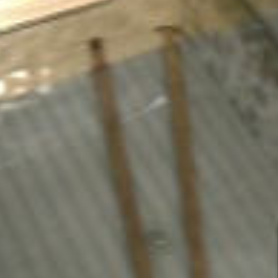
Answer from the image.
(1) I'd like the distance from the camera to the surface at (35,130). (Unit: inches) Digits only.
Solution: 13.6
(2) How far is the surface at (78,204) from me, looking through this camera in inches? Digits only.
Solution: 12.4
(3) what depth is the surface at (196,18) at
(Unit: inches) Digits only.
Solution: 13.8
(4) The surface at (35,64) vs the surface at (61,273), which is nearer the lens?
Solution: surface at (61,273)
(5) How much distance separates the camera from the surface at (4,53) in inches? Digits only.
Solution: 14.2
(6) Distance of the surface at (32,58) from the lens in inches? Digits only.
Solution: 14.4
